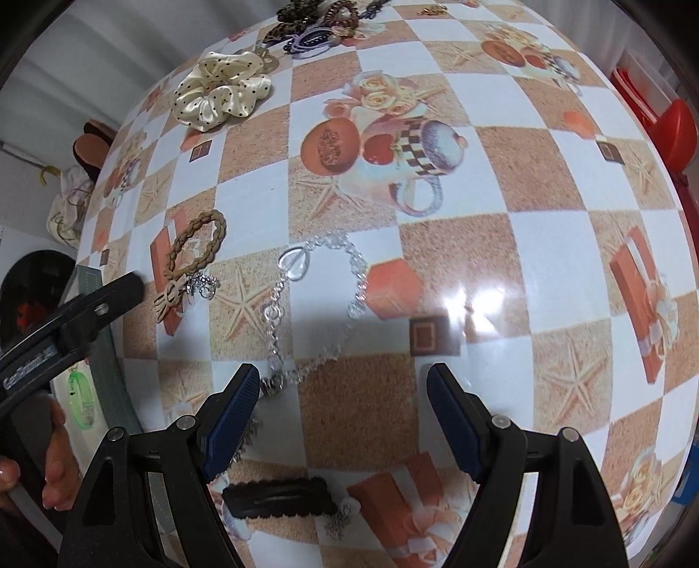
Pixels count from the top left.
[request] From the camera, how far is pixel column 306, row 312? [cm] Format: JSON
[reply] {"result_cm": 14.8}
[request] From the camera, how far is pixel column 441, row 194? [cm] Format: JSON
[reply] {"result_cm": 13.7}
[request] From the camera, how far is pixel column 314, row 503? [cm] Format: JSON
[reply] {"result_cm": 12.4}
[request] From the camera, how far is pixel column 389, row 339? [cm] Format: JSON
[reply] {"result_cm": 13.4}
[request] From the camera, how far is pixel column 360, row 498? [cm] Format: JSON
[reply] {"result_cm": 12.4}
